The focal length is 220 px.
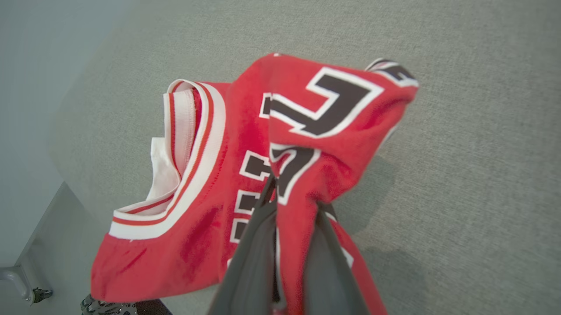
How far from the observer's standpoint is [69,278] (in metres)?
0.60

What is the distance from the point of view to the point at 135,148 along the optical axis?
25.3 cm

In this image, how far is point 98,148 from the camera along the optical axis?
0.30m

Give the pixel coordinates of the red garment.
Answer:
(197,210)

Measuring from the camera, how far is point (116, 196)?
9.98 inches

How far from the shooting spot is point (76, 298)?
0.57 metres

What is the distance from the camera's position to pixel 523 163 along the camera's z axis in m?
0.10

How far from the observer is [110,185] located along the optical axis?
265 millimetres
